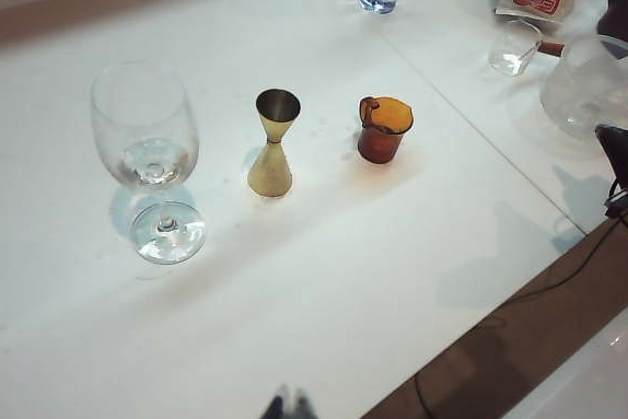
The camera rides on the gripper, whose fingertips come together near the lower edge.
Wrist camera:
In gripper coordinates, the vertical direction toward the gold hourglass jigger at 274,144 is down.
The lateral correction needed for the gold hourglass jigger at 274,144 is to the left.
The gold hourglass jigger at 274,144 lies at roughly 523mm from the camera.
